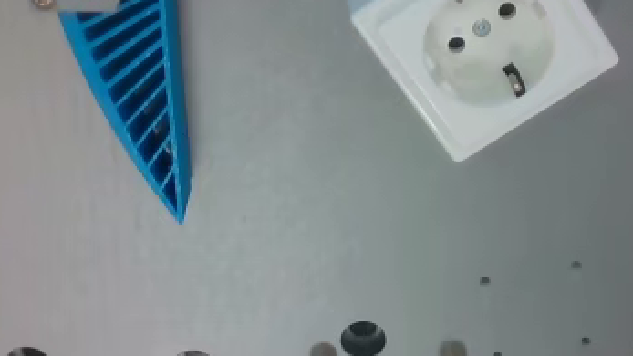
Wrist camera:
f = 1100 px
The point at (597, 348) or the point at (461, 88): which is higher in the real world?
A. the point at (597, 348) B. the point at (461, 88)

B

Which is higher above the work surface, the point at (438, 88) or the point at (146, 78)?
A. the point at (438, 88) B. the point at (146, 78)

A

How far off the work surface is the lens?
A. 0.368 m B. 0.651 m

A

